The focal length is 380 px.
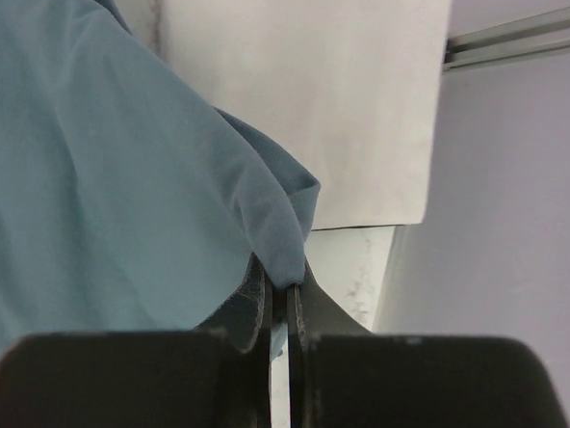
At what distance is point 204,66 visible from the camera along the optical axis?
25.6 centimetres

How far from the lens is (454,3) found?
0.349 m

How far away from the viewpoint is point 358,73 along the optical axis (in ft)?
1.037

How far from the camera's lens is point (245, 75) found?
27.0 centimetres

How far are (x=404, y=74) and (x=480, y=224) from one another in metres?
0.172

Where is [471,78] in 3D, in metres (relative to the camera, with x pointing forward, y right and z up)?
(0.414, 0.208, 0.151)

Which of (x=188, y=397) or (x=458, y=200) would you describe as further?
(x=458, y=200)

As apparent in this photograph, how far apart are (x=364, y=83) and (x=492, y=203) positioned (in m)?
0.184

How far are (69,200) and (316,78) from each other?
0.199 metres

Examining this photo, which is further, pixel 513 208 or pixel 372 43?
pixel 513 208

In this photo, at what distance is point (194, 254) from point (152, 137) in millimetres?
54

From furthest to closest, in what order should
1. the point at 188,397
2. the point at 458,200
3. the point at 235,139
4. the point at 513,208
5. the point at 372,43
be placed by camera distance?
the point at 458,200 > the point at 513,208 > the point at 372,43 > the point at 235,139 > the point at 188,397

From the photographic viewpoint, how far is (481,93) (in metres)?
0.402

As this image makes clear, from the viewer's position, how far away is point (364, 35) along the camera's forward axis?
12.29 inches

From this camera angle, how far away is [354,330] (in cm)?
7.4

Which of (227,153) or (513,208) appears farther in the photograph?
(513,208)

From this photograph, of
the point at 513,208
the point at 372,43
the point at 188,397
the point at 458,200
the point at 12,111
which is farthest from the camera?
the point at 458,200

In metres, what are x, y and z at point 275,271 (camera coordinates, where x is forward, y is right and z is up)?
(0.117, -0.003, -0.018)

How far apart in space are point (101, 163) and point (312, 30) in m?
0.196

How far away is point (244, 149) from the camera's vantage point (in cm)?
13.9

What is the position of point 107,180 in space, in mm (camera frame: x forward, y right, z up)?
(180, -85, 16)

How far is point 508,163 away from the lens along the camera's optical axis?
0.368 meters

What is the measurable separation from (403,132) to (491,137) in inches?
4.32
